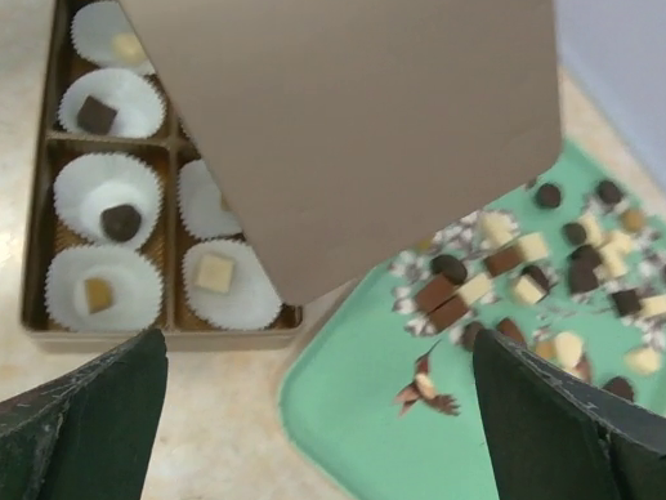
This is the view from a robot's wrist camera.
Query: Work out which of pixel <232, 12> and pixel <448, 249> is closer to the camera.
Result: pixel <232, 12>
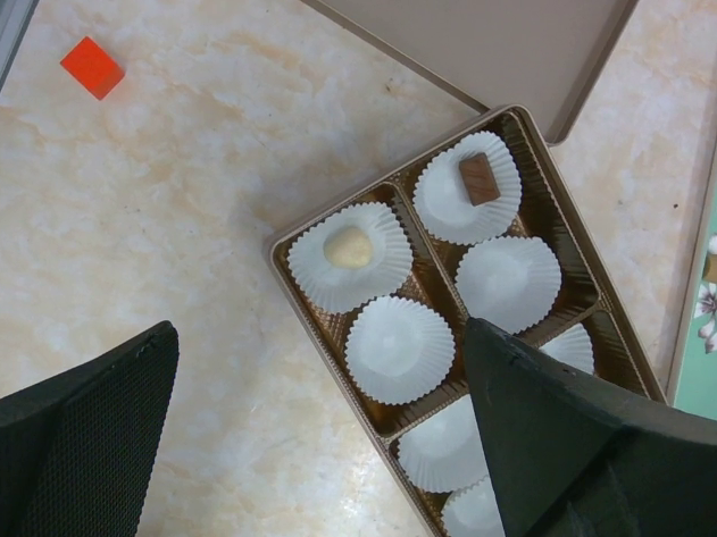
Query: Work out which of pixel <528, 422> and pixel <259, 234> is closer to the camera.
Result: pixel <528, 422>
